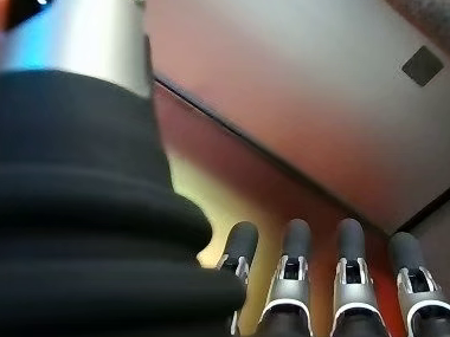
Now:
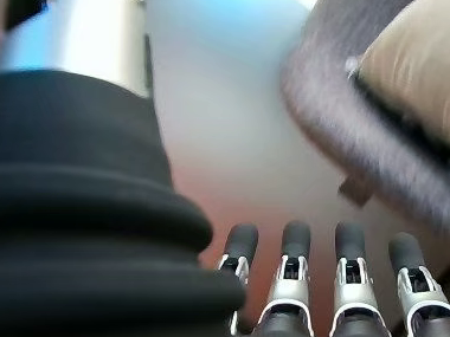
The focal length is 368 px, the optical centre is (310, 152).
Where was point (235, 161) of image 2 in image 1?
[304, 33]
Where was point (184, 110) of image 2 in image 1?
out of view
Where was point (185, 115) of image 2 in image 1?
out of view
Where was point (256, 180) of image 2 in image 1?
[323, 52]
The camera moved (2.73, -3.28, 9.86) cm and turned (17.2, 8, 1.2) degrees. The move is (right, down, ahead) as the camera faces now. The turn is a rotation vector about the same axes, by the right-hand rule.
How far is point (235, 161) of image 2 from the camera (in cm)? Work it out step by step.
Same point in image 1: (304, 33)
Lens distortion: small
With the camera's turn undone = (304, 33) rotated by (-17.2, -8, -1.2) degrees = (252, 148)
Parallax in x = 252 − 235 = 17 px
Pixels from centre = 252 − 310 = -58 px
Depth = (focal length × move right − pixels from centre × move ahead) ÷ parallax = (368 × 2.73 − (-58) × 9.86) ÷ 17 = (1004.64 − (-571.88)) ÷ 17 = 1576.52 ÷ 17 = 92.7 cm
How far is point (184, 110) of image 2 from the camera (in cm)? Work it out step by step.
Same point in image 1: out of view, so can't triangulate
Estimated depth ≈ 88.5 cm
